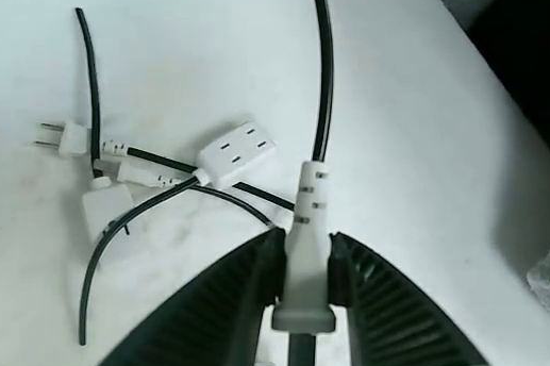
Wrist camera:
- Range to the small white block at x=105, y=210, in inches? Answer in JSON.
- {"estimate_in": 11.8}
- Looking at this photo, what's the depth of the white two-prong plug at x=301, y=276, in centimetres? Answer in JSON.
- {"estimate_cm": 12.2}
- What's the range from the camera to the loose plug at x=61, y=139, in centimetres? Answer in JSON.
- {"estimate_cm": 30.5}
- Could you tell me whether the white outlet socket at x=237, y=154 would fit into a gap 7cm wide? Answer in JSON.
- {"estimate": true}
